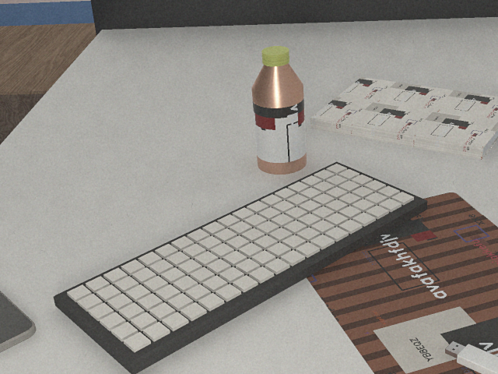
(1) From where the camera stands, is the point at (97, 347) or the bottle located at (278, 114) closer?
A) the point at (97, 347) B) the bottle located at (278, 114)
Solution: A)
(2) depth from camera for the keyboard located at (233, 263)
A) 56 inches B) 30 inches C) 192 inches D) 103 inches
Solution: B)
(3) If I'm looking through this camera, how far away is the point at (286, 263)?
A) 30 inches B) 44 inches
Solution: A)
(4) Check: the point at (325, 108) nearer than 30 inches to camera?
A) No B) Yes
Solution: A)
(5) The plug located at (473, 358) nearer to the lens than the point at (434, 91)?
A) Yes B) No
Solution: A)
